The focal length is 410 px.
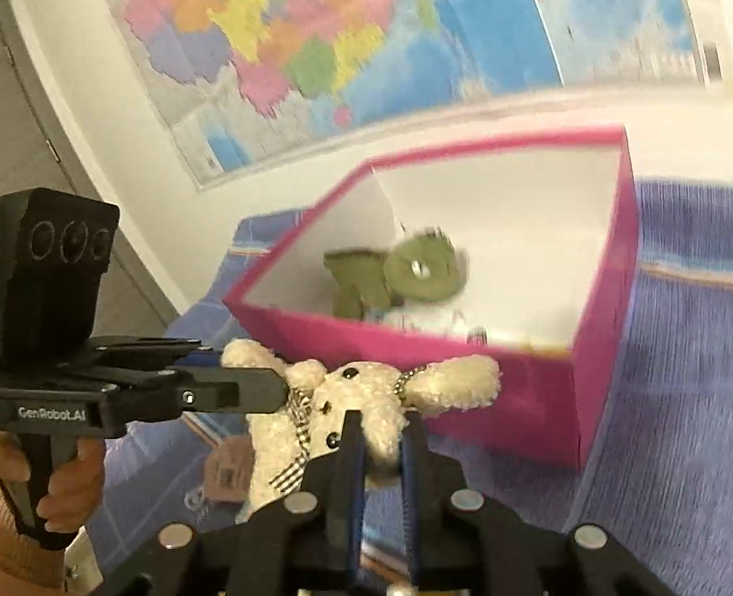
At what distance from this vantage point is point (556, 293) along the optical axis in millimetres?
311

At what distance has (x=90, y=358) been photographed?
0.545 feet

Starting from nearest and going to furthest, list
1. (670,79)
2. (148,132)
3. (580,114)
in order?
(670,79), (580,114), (148,132)

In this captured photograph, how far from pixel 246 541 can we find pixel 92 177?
1.628 meters

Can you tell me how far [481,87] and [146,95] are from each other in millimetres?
749

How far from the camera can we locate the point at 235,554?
0.223 feet

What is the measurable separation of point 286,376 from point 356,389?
3.9cm

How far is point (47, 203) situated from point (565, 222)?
1.321ft

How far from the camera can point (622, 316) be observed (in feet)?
0.811

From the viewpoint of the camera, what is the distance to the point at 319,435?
0.137 meters

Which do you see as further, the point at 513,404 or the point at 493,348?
the point at 513,404

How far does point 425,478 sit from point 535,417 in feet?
0.384

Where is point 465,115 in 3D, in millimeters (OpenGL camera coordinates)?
(99, 189, -380)

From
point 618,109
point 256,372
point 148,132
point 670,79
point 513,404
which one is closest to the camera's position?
point 256,372

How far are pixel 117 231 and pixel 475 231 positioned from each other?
1422 mm

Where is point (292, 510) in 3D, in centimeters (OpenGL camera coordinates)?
(-1.6, -4.5, -7.7)

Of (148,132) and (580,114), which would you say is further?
(148,132)

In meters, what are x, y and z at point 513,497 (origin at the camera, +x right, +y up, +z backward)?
(0.085, -0.115, -0.204)

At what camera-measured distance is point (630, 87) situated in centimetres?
25.4

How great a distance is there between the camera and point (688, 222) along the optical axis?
268 millimetres

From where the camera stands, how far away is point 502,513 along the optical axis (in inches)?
2.88

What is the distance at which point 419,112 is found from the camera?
1.345ft

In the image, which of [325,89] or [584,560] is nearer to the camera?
[584,560]
